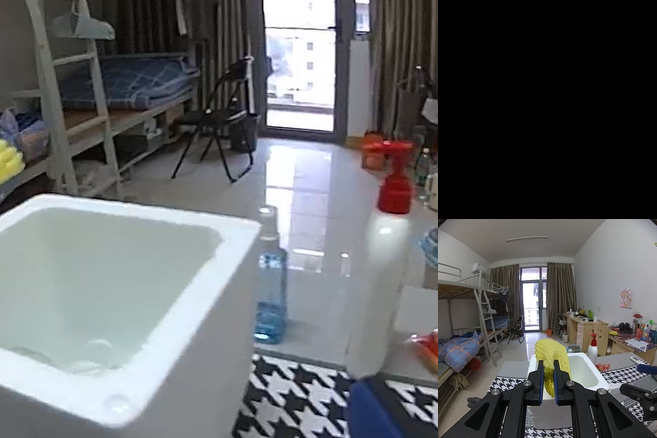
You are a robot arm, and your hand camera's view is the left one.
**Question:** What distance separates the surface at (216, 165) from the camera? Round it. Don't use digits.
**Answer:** three hundred thirty-six centimetres

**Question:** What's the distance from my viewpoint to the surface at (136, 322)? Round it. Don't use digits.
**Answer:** thirty-four centimetres

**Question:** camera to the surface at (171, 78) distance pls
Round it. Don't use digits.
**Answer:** three hundred forty-one centimetres

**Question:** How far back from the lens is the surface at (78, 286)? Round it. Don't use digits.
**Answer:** thirty-four centimetres

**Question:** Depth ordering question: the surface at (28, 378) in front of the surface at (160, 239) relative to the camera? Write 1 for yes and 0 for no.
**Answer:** 1

